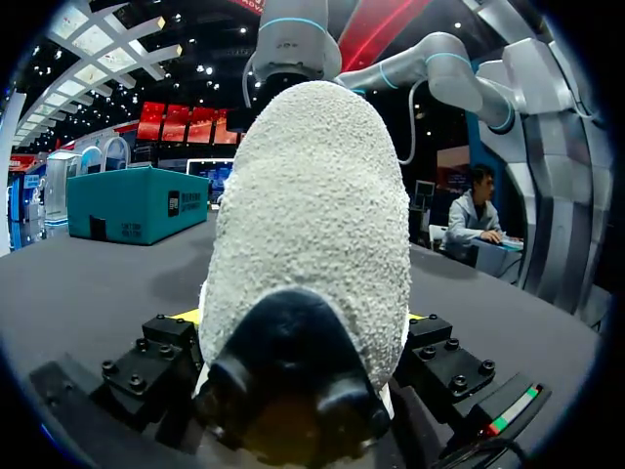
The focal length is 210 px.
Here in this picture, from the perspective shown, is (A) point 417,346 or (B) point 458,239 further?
(B) point 458,239

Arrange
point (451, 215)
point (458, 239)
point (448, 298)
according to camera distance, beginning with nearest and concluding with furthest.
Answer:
point (448, 298), point (458, 239), point (451, 215)

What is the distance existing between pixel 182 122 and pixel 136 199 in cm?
553.6

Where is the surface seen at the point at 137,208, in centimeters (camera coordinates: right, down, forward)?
(-30.2, -4.5, 27.7)

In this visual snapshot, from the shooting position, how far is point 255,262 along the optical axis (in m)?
0.054

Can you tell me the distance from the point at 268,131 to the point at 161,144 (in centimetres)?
587.6

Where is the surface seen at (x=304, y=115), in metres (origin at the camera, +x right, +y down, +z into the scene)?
(-0.001, -0.041, 0.064)

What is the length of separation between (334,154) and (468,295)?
263 millimetres

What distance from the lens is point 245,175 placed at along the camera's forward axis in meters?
0.062

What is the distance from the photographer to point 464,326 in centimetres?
13.4

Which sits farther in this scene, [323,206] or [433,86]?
[433,86]

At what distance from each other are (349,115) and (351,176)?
27mm

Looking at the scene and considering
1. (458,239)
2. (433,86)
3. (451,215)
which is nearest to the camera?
(433,86)

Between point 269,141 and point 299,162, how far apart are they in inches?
0.59

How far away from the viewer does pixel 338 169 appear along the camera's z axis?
0.196 ft

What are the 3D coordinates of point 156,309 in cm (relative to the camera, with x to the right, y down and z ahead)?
(-12.7, 6.4, 13.4)

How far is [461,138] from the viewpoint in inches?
116.86

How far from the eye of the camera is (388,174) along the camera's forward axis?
64mm

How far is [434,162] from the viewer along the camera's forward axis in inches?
148.20

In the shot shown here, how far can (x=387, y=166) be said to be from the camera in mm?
65

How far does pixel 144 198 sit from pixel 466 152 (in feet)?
15.075

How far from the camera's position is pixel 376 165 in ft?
0.208

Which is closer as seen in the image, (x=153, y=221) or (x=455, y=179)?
(x=153, y=221)
